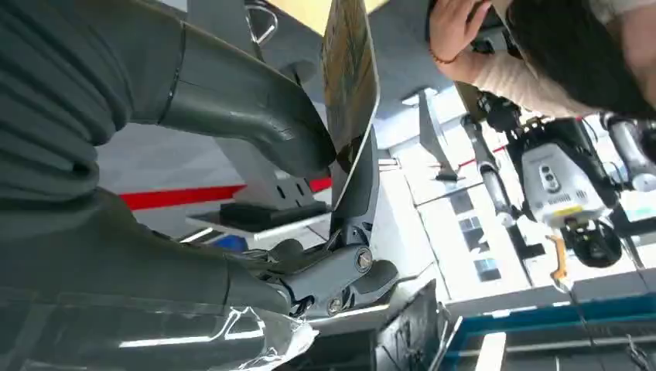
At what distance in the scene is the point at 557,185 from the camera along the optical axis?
1537 mm

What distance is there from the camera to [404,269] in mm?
5010

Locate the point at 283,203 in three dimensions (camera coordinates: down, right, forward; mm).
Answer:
(50, -143, 1053)

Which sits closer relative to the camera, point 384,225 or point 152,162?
point 152,162

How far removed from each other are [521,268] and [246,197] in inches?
199.65

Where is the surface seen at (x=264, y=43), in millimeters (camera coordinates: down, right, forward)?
(-785, -348, 1811)

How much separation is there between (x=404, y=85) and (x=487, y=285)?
12.132ft

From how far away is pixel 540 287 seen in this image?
4.650 metres

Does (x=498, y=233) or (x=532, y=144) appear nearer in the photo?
(x=532, y=144)

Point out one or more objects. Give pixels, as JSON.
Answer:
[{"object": "thin card", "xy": [348, 77]}]

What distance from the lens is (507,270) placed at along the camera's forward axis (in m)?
5.039

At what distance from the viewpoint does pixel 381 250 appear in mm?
5158

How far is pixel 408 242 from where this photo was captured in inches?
205.93

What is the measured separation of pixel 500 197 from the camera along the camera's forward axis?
1.767 metres

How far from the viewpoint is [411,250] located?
520.5 cm

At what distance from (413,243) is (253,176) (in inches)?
183.28

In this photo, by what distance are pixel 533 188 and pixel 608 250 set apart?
1.460 ft

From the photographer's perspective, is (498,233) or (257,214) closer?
(257,214)
